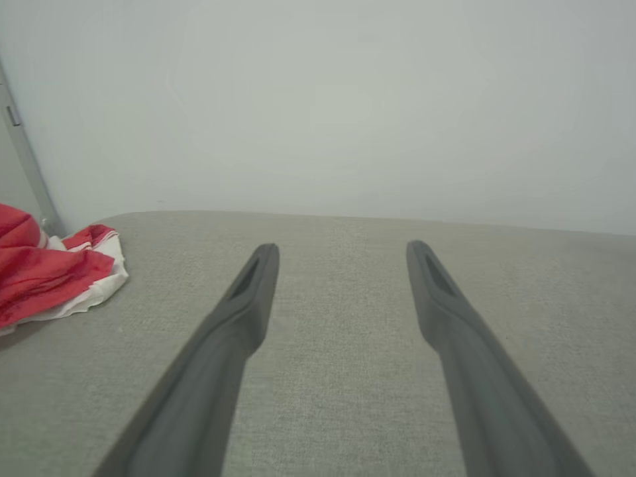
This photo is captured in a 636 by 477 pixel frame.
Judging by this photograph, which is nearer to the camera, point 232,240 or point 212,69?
point 232,240

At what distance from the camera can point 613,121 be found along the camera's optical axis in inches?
20.77

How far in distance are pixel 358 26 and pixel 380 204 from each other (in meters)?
0.323

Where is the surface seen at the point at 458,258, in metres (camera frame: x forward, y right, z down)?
(0.371, 0.167, 0.024)

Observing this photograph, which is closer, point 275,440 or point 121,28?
point 275,440

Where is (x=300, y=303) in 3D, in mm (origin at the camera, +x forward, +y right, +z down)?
(305, -16, 60)

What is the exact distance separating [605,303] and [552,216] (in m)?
0.411

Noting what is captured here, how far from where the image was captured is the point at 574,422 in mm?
198

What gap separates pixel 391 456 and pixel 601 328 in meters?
0.234

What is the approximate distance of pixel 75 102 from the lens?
2.083 ft

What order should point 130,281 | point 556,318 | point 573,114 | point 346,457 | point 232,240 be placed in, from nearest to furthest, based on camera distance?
1. point 346,457
2. point 556,318
3. point 130,281
4. point 232,240
5. point 573,114

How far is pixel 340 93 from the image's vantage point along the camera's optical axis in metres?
0.568

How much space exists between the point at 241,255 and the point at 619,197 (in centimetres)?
75.0

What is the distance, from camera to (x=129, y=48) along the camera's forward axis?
0.577m

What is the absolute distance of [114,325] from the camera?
0.291 meters

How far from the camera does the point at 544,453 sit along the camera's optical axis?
46 millimetres

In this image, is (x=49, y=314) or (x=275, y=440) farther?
(x=49, y=314)

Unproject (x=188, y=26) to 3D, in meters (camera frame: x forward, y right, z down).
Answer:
(0.548, -0.218, -0.356)

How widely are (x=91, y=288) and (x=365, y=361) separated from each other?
25.3cm

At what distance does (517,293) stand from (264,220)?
0.335m

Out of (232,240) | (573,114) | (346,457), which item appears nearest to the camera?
(346,457)

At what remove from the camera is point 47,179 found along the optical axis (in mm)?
729

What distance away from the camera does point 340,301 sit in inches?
12.01
